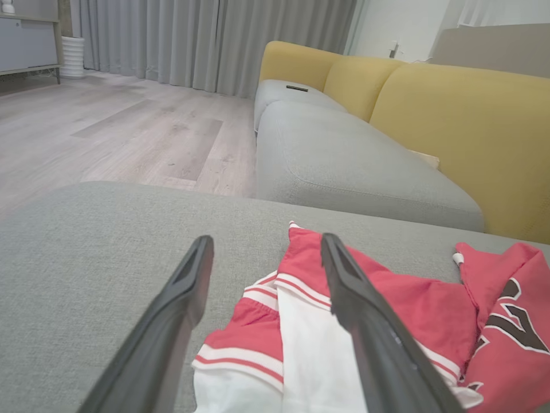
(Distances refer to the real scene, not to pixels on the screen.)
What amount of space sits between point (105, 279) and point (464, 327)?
0.314m

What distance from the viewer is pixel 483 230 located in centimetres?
75.3

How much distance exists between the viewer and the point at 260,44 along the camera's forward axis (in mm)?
3352

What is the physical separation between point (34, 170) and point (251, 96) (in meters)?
2.907

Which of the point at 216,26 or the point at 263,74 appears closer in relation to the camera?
the point at 263,74

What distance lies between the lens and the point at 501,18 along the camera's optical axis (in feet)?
5.063

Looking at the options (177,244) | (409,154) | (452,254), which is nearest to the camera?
(177,244)

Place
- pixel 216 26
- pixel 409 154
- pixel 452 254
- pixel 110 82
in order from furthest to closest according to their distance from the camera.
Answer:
1. pixel 216 26
2. pixel 110 82
3. pixel 409 154
4. pixel 452 254

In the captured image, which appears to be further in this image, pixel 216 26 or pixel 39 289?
pixel 216 26

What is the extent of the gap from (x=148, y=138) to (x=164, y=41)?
2.292 m

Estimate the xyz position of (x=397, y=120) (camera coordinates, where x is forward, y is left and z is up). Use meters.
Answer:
(1.344, -0.573, 0.405)

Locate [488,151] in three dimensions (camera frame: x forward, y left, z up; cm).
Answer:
(80.9, -61.1, 15.6)

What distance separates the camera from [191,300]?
0.076 metres

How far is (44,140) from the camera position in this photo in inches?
52.22

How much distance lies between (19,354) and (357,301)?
0.748ft

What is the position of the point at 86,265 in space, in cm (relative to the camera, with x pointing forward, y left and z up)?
(24.7, 17.5, -5.5)

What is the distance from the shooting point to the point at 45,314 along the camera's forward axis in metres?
0.198

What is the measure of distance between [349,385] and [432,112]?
3.874 feet

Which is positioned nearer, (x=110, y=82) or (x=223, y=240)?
(x=223, y=240)

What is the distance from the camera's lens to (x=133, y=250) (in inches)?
10.82

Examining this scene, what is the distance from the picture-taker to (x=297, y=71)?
2.702m

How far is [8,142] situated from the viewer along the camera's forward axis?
4.032 feet

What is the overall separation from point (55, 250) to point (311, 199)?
49.3cm
